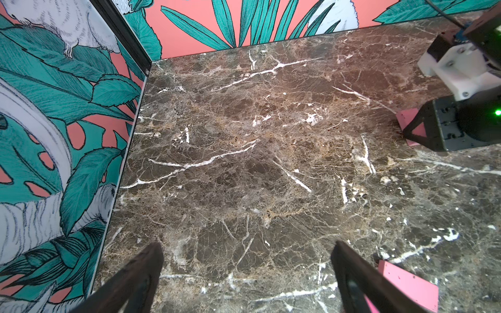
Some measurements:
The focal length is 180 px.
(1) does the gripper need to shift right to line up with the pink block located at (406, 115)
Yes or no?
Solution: Yes
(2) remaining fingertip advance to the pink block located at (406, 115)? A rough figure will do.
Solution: 25 centimeters
